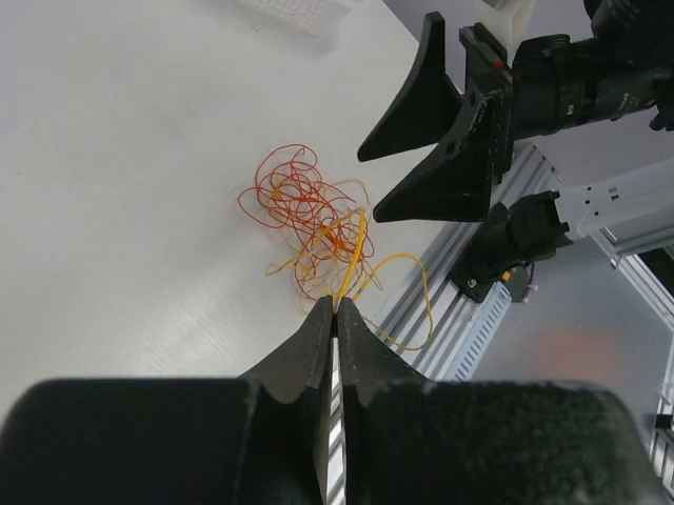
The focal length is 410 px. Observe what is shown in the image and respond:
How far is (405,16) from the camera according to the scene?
782mm

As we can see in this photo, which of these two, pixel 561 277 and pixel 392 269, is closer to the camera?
pixel 392 269

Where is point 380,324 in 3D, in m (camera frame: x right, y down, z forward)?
(0.055, 0.087, 0.550)

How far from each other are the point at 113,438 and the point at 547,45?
1.011 ft

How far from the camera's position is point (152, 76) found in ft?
1.64

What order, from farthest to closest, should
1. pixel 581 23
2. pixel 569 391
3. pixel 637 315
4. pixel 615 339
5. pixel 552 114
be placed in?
pixel 637 315
pixel 615 339
pixel 581 23
pixel 552 114
pixel 569 391

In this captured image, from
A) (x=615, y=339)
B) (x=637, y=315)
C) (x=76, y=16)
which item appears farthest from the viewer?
(x=637, y=315)

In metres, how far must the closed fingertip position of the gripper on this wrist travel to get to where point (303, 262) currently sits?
0.37

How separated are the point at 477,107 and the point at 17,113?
454 millimetres

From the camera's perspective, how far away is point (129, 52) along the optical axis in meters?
0.50

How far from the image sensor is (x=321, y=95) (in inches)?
24.40

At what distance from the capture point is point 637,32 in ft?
0.76

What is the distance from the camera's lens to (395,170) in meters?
0.64

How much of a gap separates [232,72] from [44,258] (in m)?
0.33

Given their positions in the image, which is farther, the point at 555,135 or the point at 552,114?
the point at 555,135

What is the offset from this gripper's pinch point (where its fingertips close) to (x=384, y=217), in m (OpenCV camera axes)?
(0.035, -0.048, 0.152)

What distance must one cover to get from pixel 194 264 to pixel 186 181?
4.00 inches

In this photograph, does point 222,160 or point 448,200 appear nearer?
point 448,200

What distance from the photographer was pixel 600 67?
0.26 metres

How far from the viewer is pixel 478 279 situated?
641 mm

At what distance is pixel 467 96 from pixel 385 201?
0.280 ft

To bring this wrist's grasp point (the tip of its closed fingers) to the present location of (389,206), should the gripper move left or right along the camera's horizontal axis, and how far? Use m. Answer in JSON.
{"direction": "right", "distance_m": 0.037}

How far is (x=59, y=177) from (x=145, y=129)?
0.354 ft

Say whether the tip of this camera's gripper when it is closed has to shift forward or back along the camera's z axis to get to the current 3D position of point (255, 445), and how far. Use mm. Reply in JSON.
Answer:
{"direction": "back", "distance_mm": 113}

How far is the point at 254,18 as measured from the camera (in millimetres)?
605

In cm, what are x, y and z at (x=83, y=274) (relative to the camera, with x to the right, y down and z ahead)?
(-25.2, 1.5, 40.3)

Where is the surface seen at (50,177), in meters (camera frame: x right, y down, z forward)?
(-0.294, -0.083, 0.416)
